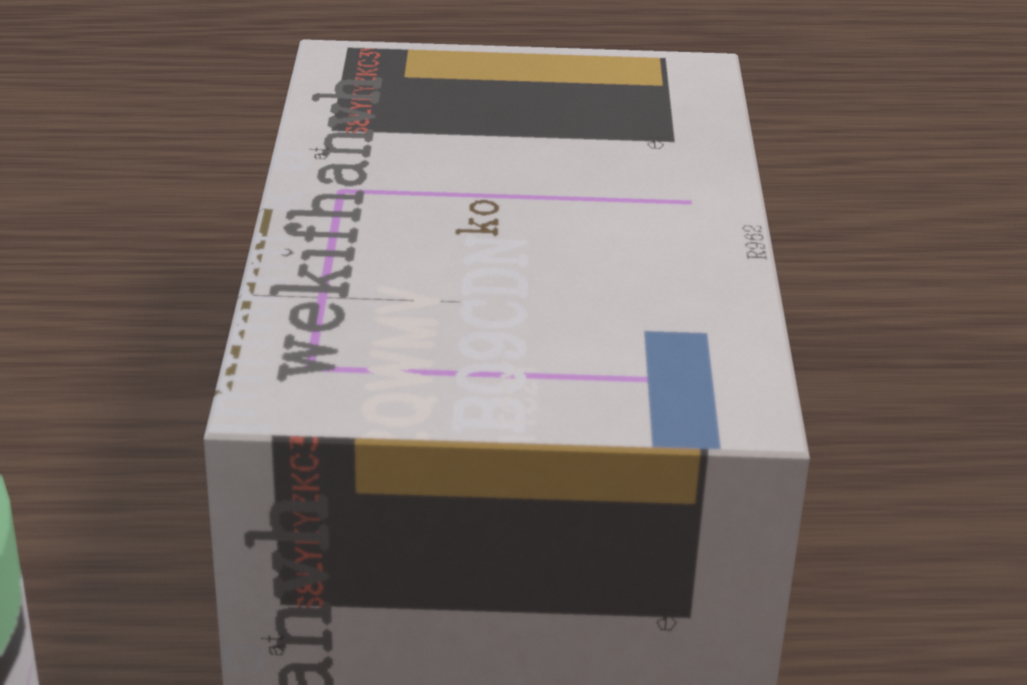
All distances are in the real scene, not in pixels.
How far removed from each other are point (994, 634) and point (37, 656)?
19.2cm

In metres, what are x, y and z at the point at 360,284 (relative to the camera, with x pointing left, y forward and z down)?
(0.029, 0.368, -0.011)

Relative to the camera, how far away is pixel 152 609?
39.4cm

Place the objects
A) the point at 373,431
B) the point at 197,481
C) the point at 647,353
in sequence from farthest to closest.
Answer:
the point at 197,481 → the point at 647,353 → the point at 373,431

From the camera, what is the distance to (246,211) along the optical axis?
0.524m

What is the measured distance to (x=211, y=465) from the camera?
13.05 inches

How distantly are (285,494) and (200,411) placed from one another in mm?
120

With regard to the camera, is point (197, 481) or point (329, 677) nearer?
point (329, 677)

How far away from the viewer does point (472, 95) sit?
0.433 meters

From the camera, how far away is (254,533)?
340 millimetres

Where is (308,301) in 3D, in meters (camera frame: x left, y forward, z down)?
(0.038, 0.363, -0.008)

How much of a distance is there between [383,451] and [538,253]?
6.7cm

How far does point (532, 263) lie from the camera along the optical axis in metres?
0.376

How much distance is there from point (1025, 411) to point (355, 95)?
0.174 m

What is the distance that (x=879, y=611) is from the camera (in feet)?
1.312

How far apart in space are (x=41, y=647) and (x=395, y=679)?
0.076m

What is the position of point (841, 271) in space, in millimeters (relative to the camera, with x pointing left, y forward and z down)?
(-86, 508, -19)

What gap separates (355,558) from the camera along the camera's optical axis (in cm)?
34.3

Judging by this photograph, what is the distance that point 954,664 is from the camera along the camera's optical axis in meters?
0.388

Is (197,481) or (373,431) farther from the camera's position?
(197,481)

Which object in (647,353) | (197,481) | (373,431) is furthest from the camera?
(197,481)

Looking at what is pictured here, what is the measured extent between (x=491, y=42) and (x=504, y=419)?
300 millimetres

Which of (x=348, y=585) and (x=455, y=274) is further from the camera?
(x=455, y=274)
